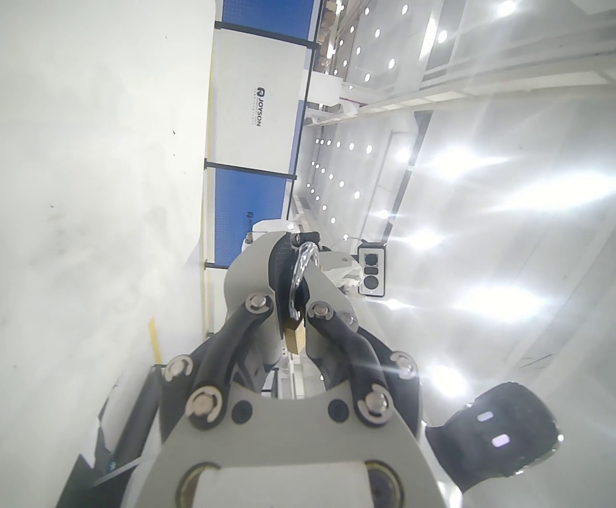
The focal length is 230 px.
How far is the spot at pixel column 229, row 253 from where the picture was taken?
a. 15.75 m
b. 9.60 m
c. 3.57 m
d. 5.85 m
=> c
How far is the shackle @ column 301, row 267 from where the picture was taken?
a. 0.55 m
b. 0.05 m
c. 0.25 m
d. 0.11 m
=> d
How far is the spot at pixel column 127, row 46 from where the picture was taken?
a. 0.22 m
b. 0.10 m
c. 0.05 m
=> a
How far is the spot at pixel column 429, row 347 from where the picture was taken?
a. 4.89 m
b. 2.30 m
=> a
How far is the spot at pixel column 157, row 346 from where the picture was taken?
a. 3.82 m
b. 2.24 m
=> b
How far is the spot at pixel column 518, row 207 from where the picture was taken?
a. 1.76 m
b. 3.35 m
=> b
